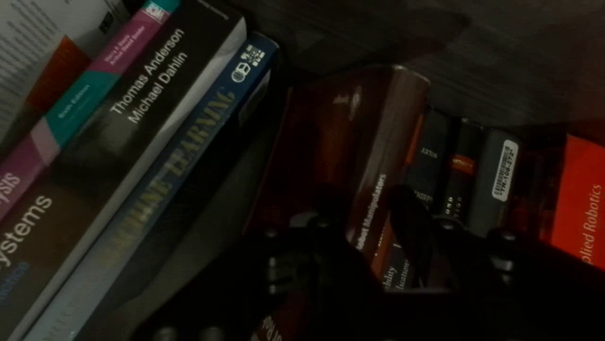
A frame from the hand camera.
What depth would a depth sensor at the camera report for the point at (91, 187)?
About 0.183 m.
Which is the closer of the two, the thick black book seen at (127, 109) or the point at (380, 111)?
The point at (380, 111).
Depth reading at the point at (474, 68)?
About 0.204 m.
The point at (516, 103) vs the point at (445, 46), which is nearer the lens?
The point at (445, 46).
